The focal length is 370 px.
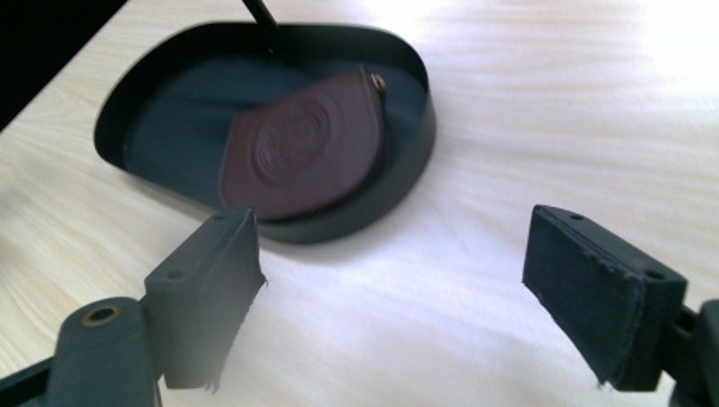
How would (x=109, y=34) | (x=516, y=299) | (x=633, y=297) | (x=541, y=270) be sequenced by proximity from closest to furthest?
1. (x=633, y=297)
2. (x=541, y=270)
3. (x=516, y=299)
4. (x=109, y=34)

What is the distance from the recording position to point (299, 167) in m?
0.210

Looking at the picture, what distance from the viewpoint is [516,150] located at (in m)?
0.204

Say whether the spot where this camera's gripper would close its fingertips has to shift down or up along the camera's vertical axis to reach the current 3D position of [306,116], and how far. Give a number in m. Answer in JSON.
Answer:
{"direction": "up", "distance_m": 0.059}

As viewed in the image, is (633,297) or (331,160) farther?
(331,160)

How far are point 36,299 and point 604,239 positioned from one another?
35.3 centimetres

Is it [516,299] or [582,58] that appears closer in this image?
[516,299]

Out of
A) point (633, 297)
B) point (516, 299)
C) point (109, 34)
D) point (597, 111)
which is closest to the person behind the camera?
point (633, 297)

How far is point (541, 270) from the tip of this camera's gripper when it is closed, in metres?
0.043

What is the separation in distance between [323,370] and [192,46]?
12.41 inches

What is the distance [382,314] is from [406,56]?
16.5 cm

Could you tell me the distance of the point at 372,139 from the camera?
201 millimetres

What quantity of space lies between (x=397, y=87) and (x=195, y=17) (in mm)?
290

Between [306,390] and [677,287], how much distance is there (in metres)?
0.160

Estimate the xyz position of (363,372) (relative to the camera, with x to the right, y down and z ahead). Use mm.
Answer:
(2, 80, 174)

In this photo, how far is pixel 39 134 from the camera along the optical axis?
0.394 m

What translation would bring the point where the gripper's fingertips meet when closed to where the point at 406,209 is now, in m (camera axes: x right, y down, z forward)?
(0.018, -0.003, 0.096)

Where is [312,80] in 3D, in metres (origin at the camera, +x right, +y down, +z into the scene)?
(-0.036, -0.095, 0.286)

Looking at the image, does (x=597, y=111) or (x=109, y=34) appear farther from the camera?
(x=109, y=34)

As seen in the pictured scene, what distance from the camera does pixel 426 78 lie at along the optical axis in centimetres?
22.3

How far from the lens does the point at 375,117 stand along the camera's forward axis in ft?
0.671

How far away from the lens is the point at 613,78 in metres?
0.205

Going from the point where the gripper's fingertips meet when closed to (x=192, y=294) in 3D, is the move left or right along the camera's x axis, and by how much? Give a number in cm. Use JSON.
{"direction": "left", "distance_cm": 3.8}

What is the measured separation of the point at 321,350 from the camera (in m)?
0.186

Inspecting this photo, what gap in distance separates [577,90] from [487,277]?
4.81 inches

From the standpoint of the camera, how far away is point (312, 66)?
0.293m

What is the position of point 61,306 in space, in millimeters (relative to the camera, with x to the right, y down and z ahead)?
(-210, 73, 259)
